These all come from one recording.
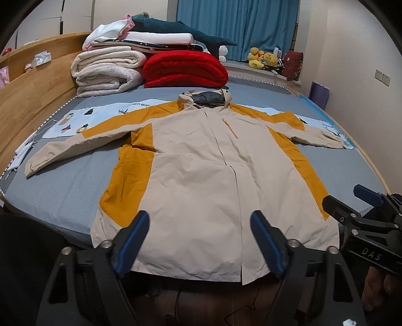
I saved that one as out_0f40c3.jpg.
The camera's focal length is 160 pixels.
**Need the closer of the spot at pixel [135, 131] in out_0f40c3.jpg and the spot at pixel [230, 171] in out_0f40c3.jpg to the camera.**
the spot at pixel [230, 171] in out_0f40c3.jpg

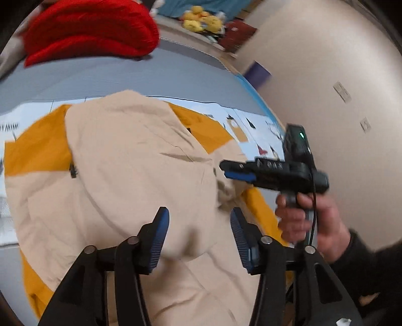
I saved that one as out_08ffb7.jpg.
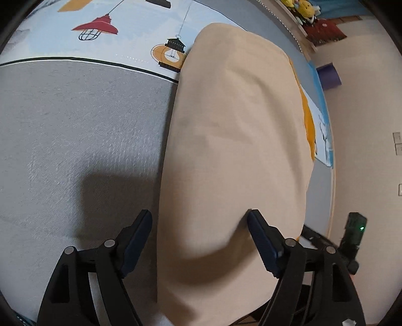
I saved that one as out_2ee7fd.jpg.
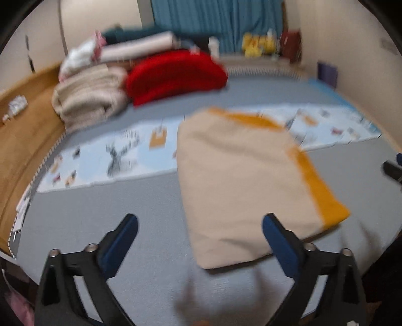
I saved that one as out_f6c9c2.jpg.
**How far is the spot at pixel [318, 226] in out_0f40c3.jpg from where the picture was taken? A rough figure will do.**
about 0.27 meters

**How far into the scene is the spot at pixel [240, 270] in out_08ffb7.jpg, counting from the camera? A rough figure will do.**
about 0.26 meters

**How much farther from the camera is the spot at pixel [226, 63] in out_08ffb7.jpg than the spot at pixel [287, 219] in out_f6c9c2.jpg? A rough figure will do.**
0.90 meters

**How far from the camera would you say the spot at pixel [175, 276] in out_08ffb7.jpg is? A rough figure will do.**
about 0.21 meters

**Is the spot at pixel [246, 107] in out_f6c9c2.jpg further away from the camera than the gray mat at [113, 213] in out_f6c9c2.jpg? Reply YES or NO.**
YES

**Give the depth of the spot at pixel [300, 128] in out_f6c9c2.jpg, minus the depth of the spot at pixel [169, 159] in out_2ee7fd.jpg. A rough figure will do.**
0.34 meters

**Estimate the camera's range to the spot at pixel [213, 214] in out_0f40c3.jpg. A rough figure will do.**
about 0.29 meters

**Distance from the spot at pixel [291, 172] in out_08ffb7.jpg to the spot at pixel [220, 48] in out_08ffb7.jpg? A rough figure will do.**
about 1.33 meters

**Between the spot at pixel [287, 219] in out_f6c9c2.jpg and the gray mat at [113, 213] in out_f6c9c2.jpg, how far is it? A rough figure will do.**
about 0.36 meters

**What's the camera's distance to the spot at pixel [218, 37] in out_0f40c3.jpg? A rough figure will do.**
about 0.81 meters

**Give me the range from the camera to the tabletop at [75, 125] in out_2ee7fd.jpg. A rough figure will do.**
about 0.11 meters

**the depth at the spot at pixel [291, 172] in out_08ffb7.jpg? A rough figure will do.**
about 0.19 meters

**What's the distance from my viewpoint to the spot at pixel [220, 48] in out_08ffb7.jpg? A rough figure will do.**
about 1.02 meters

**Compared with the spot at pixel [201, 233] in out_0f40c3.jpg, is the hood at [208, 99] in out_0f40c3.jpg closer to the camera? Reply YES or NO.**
NO

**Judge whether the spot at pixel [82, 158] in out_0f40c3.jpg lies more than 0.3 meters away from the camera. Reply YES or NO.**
YES

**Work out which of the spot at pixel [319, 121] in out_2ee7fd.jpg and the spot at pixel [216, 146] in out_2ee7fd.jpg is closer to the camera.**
the spot at pixel [216, 146] in out_2ee7fd.jpg

